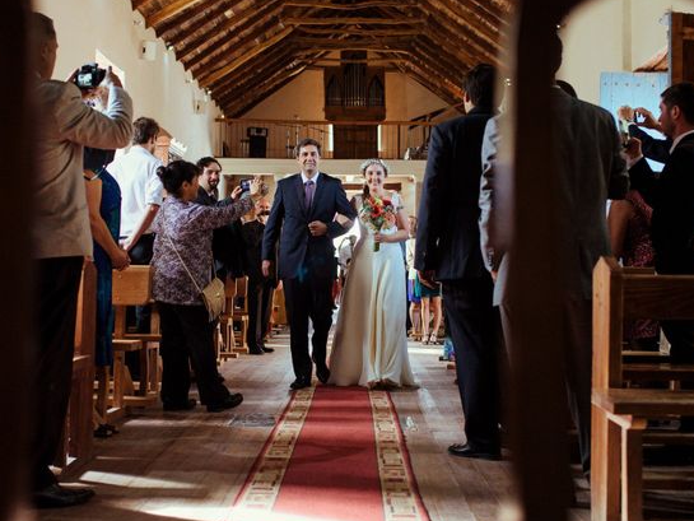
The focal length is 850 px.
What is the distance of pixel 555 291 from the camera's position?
0.48 metres

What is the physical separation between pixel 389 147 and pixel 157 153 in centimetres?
1339

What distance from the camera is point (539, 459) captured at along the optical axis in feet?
1.59

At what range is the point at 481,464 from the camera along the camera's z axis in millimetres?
3162

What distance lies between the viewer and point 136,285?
4317 mm

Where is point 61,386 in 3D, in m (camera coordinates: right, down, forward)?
(-0.86, 0.38, 2.54)

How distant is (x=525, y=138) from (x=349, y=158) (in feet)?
77.8

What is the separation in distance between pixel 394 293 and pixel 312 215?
788 mm

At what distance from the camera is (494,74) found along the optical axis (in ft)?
11.2

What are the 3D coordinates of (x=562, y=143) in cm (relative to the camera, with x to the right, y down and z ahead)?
(66, -36, 264)

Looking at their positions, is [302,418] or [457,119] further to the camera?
[302,418]

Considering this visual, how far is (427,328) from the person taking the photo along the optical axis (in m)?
10.4

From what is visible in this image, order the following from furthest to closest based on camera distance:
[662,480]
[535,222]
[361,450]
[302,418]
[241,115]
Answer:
[241,115] > [302,418] > [361,450] > [662,480] > [535,222]

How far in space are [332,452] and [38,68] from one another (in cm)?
181

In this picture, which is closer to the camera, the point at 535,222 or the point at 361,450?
the point at 535,222

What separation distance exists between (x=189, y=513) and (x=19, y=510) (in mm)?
1965

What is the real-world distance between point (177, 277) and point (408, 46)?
17968 mm

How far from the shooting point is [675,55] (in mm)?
5817

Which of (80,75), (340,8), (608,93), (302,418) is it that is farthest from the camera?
(340,8)

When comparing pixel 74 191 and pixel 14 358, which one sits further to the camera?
pixel 74 191

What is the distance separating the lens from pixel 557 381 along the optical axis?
47cm

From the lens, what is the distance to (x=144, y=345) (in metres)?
4.44

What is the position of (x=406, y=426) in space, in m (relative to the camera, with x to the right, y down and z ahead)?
(0.28, 0.78, 4.04)
